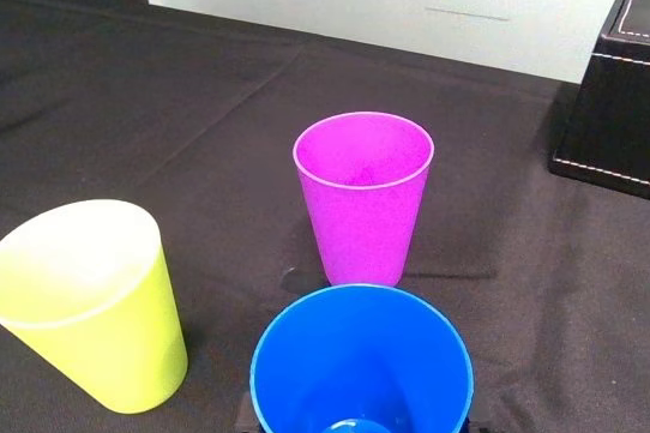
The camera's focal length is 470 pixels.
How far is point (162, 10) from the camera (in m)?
0.589
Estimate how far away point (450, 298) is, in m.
0.258
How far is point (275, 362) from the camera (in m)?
0.164
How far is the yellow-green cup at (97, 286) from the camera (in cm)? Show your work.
Physical span: about 8.7 cm
Edges: (19, 226), (186, 355)
Span in the image = sqrt((186 - 19)^2 + (355 - 226)^2) = 211 px
Depth = focal length * physical span / span in the image = 470 * 8.7 / 211 = 19.4 cm
